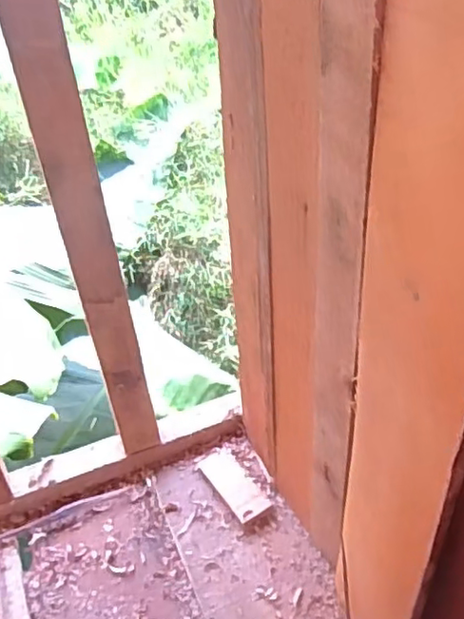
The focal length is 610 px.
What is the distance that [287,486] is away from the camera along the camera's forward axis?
77.8cm

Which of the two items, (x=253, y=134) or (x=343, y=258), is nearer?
(x=343, y=258)

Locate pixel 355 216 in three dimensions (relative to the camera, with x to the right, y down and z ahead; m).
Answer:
(0.087, -0.066, 0.429)

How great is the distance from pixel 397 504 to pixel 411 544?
0.03 metres

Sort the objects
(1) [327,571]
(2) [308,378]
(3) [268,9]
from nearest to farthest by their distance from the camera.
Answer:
1. (3) [268,9]
2. (2) [308,378]
3. (1) [327,571]

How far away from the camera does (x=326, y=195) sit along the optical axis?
18.01 inches

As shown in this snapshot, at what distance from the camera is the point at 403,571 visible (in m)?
0.54

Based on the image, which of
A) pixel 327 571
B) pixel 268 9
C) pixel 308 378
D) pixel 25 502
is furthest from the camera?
pixel 25 502

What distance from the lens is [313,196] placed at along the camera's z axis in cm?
48.1

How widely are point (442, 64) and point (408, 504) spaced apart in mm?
346

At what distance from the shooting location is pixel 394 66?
0.34m

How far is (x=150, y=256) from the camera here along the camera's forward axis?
2701mm

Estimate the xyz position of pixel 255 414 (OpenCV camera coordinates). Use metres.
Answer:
(0.031, 0.136, 0.800)

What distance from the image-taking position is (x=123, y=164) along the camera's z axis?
2.81 metres

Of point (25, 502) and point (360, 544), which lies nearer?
point (360, 544)

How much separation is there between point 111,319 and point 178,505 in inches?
10.77

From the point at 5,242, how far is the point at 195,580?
129.1 cm

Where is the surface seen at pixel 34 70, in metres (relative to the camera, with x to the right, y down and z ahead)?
(-0.177, -0.215, 0.548)

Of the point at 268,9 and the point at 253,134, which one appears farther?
the point at 253,134

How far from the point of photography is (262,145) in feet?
1.77

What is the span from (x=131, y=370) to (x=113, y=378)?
0.02 m

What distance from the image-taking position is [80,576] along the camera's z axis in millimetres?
755

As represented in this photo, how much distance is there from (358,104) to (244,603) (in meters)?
0.58
